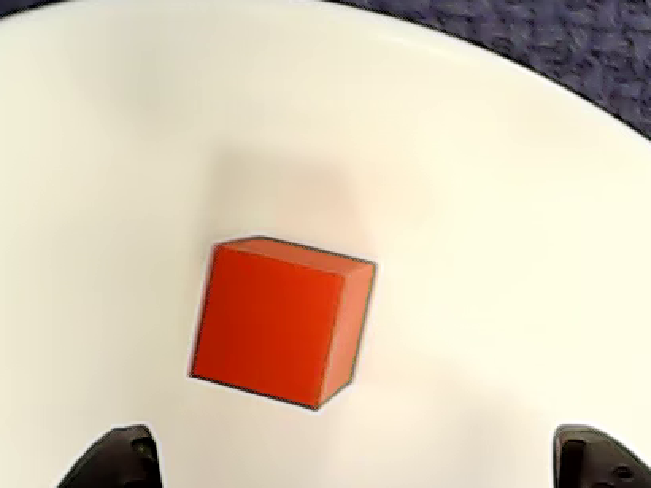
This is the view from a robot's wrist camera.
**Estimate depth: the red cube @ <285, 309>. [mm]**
125 millimetres

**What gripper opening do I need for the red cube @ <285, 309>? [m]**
0.025 metres

